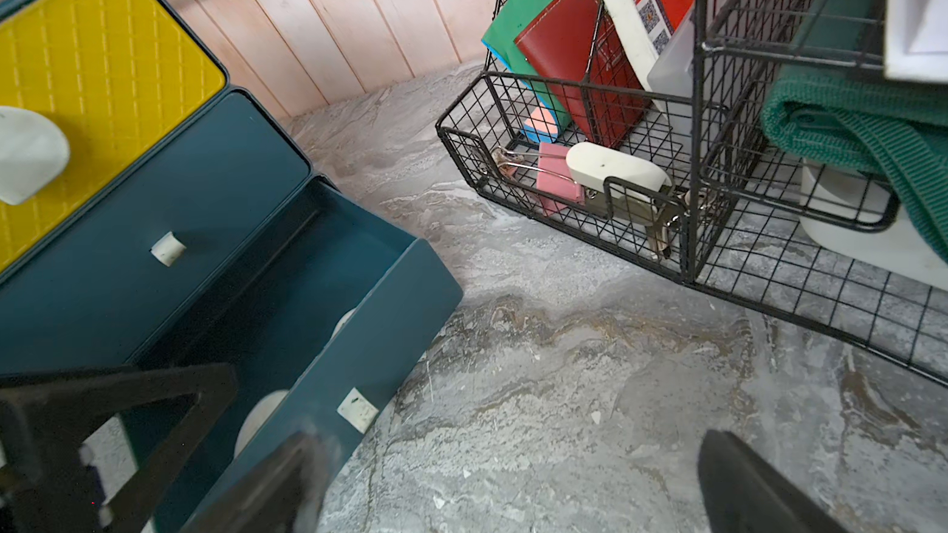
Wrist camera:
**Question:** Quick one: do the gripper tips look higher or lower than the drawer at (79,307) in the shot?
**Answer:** lower

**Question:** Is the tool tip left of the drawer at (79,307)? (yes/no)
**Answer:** no

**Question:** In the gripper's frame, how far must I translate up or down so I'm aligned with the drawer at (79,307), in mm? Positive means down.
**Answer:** 53

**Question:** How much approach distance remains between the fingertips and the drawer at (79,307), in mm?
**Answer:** 115

